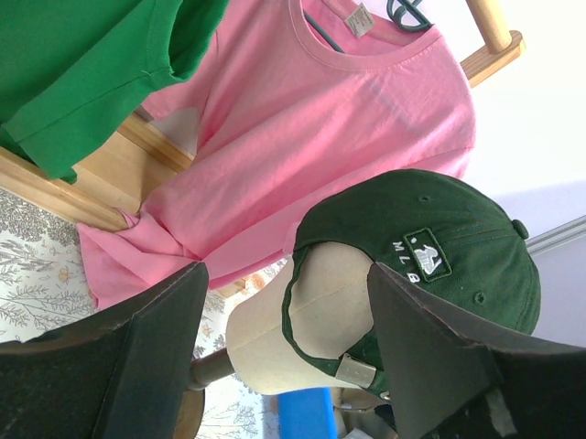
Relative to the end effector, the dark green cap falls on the right.
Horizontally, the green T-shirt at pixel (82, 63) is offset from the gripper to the left.
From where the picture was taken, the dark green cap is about 20.9 cm away.
